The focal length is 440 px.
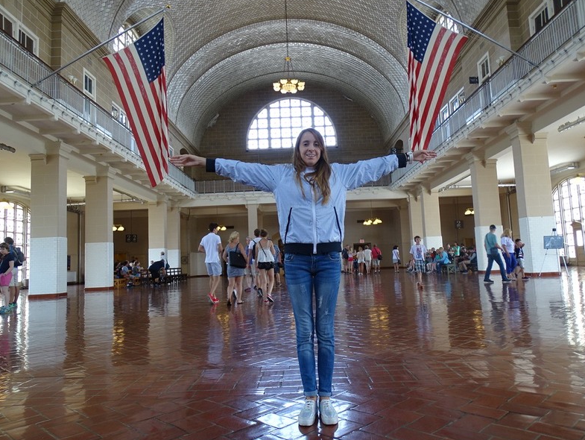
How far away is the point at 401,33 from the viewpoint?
20.6m

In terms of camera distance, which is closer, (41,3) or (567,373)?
(567,373)

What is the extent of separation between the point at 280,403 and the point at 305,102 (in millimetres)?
31616

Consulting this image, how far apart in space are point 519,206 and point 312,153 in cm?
1306

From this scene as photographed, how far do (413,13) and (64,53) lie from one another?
11.8m

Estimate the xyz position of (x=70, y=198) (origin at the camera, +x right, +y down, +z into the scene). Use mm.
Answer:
(-12428, -1196, 24532)

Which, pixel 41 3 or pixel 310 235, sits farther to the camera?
pixel 41 3

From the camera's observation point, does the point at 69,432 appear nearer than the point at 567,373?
Yes

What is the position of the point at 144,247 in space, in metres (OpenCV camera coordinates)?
(-11.10, 2.09, 33.01)

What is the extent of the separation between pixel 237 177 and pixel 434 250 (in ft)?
66.8

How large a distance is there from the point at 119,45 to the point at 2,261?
13298 mm

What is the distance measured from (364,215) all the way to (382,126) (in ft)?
23.0

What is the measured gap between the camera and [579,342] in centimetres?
399

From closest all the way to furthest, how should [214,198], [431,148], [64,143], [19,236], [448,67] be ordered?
[448,67] → [64,143] → [431,148] → [19,236] → [214,198]

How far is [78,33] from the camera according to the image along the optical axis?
15.1 metres

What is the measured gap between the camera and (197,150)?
31.9 meters

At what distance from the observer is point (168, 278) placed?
20.6 metres

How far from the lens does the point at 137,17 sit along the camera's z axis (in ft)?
66.8

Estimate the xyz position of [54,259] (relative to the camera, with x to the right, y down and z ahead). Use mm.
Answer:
(-7302, 1198, 13506)

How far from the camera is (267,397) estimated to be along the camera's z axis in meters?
2.86

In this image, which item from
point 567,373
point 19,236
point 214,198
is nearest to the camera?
point 567,373

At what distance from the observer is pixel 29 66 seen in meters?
11.3

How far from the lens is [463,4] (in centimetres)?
1646
